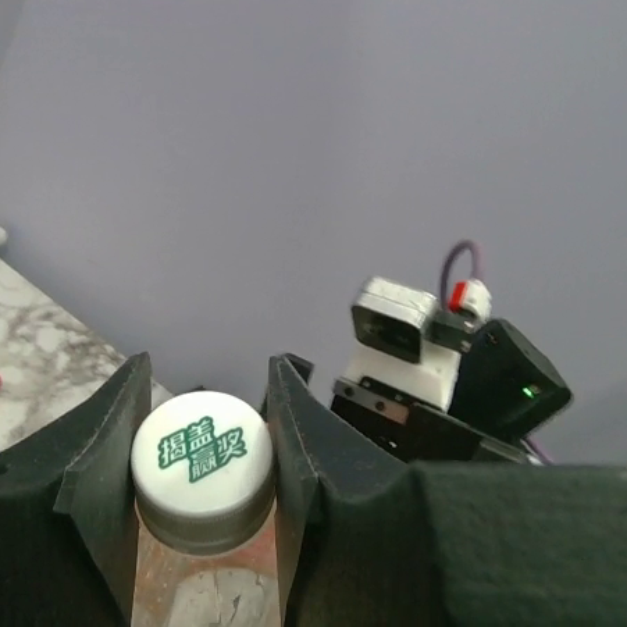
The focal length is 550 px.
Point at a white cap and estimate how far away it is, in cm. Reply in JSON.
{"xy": [200, 449], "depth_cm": 11.4}
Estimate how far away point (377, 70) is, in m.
0.627
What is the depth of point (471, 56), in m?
0.589
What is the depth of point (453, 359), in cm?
30.4
